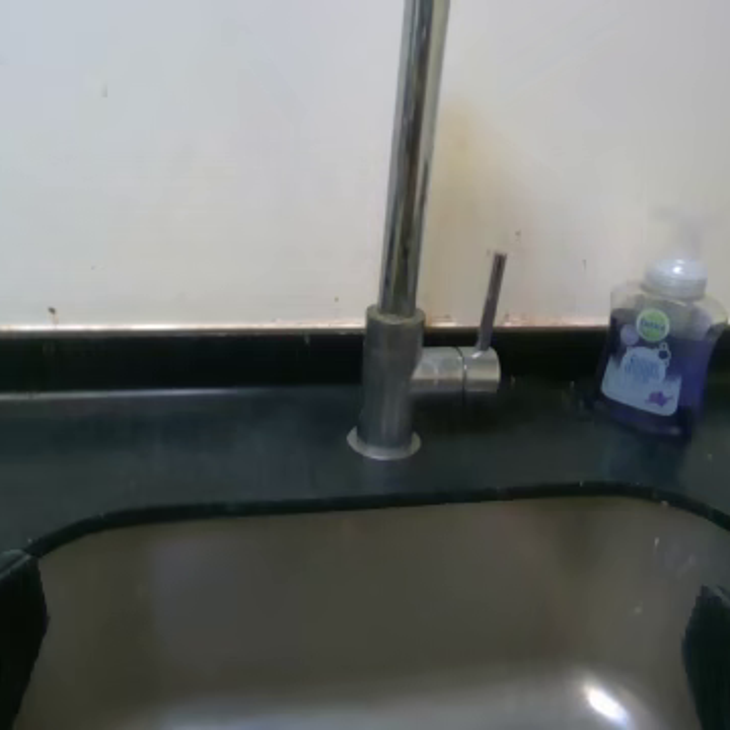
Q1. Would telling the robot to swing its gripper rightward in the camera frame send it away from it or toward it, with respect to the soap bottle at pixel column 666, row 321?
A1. toward it

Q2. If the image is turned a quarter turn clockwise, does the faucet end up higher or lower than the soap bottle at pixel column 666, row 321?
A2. higher

